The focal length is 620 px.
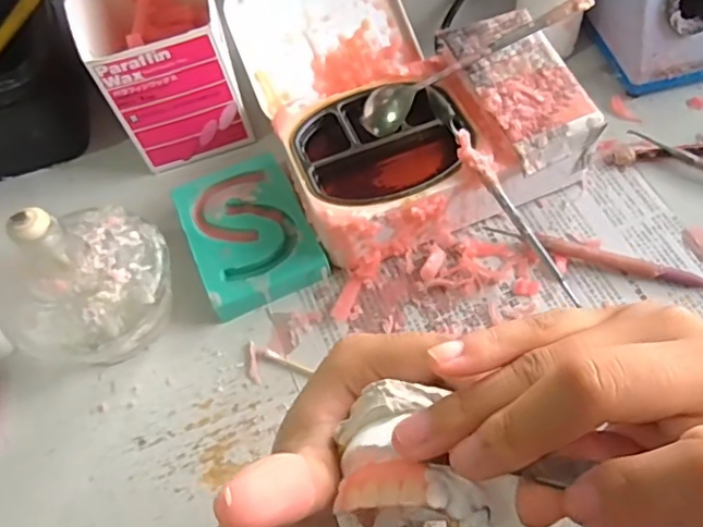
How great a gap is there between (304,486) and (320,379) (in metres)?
0.057

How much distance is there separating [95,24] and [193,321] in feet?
0.915

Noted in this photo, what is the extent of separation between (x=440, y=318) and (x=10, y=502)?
0.837 feet

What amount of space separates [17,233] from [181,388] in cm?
12.4

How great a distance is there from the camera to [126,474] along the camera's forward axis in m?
0.356

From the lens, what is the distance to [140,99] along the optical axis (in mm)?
418

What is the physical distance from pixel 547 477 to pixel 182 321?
0.932ft

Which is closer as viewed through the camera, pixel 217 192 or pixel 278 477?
pixel 278 477

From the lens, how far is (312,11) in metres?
0.458

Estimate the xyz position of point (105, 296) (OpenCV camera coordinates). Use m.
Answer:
(-0.130, 0.017, 0.346)

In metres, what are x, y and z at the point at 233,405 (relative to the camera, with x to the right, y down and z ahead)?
(-0.067, 0.082, 0.370)

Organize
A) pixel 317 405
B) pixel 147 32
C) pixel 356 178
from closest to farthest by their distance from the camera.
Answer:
pixel 317 405 < pixel 356 178 < pixel 147 32

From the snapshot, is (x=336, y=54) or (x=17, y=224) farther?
(x=336, y=54)

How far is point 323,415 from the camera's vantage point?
219 millimetres

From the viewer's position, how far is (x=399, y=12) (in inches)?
18.08

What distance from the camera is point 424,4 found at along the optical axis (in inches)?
21.51

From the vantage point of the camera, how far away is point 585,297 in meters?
0.376

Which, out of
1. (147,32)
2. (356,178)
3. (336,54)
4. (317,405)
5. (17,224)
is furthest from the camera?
(147,32)

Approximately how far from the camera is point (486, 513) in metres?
0.184

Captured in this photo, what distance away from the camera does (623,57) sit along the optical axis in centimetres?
44.8

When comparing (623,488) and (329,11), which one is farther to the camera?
(329,11)

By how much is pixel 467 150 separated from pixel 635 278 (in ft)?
0.450

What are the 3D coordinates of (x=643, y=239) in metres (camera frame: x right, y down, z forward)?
(0.194, -0.016, 0.393)
